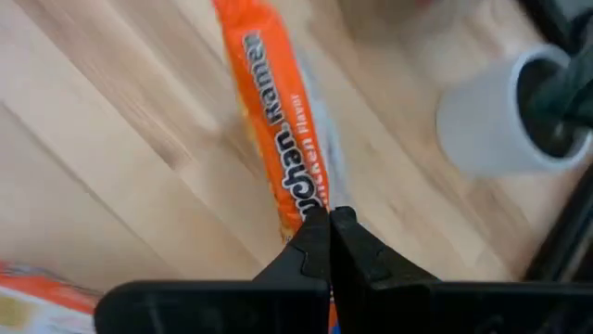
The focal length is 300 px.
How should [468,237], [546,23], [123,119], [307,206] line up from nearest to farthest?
1. [307,206]
2. [123,119]
3. [468,237]
4. [546,23]

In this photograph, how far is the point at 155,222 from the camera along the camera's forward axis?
18.6 centimetres

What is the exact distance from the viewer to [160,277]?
0.604 feet

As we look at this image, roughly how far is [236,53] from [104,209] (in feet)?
0.43

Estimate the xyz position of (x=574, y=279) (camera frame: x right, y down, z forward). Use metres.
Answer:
(0.261, 0.103, 0.280)

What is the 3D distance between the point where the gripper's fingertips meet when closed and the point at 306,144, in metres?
0.03

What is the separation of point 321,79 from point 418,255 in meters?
0.16

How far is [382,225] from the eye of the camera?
235mm

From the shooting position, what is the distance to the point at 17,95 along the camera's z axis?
171 mm

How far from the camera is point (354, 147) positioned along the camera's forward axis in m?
0.23

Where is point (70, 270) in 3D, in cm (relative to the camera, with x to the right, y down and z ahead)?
(-12.9, 5.7, 17.0)

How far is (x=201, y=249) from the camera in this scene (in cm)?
19.3

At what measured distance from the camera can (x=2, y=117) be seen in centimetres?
16.7

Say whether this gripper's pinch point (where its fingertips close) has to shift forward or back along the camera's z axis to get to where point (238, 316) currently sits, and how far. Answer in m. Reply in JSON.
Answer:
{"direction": "back", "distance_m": 0.074}

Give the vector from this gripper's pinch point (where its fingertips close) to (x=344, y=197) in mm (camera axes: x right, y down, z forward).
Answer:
(25, 2, 118)

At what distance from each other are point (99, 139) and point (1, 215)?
0.06m

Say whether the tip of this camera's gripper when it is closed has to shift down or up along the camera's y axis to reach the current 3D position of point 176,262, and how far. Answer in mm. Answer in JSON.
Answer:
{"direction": "down", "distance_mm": 39}

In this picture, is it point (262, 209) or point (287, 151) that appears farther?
point (262, 209)

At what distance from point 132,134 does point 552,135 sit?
276 millimetres

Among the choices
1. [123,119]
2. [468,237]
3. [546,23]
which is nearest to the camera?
[123,119]

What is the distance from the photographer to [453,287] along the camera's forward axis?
35 mm

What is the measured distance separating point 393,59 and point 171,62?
17.6cm

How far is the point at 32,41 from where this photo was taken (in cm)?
17.6

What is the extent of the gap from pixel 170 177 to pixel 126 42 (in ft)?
0.30

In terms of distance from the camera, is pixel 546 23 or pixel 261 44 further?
pixel 546 23

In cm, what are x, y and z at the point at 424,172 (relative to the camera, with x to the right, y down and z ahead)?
(10.8, 0.2, 25.3)
